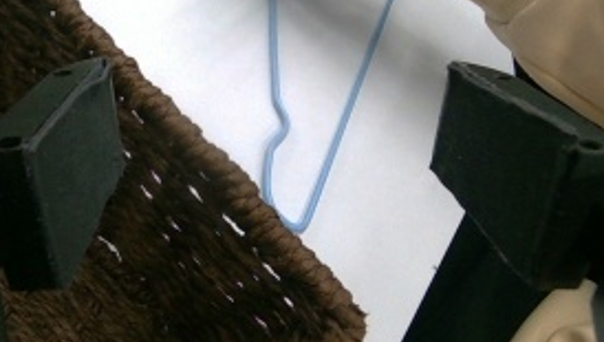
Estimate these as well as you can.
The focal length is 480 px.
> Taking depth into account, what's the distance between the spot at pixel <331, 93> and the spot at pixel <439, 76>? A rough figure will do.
13 centimeters
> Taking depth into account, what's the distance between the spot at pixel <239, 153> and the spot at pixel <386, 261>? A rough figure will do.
11 centimeters
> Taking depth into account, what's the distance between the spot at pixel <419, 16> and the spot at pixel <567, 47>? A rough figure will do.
15 centimeters
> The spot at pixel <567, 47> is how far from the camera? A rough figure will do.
34 centimeters
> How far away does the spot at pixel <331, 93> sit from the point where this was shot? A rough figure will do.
35 centimeters
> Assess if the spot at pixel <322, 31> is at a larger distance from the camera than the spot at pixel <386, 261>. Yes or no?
yes
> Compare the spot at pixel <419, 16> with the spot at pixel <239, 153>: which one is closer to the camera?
the spot at pixel <239, 153>
